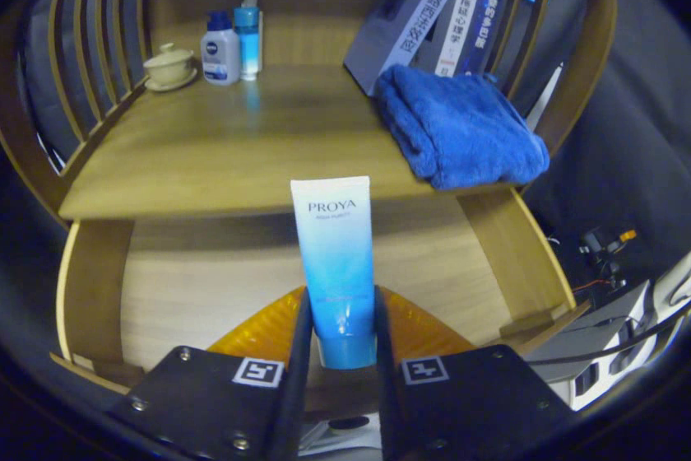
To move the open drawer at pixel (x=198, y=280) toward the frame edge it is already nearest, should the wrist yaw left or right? Right.
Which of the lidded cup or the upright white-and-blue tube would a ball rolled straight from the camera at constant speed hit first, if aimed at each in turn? The upright white-and-blue tube.
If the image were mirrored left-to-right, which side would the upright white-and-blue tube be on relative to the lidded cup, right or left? Left.
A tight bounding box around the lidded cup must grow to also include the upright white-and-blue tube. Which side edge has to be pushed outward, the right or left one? Right.
